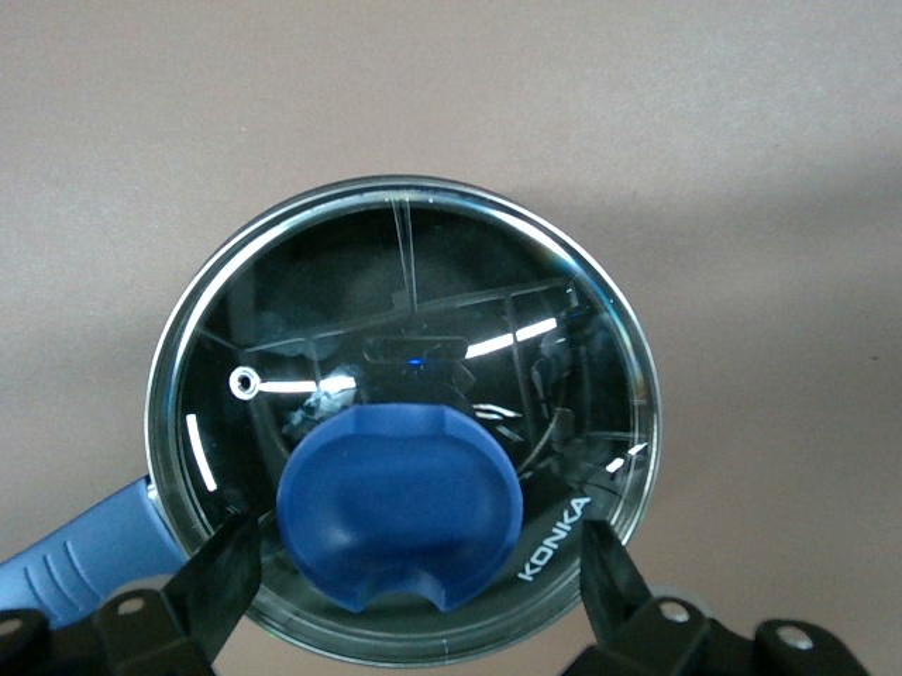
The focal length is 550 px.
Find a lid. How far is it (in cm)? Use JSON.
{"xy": [384, 303], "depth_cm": 19.0}
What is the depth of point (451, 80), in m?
0.240
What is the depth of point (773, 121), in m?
0.248
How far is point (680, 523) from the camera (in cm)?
28.6
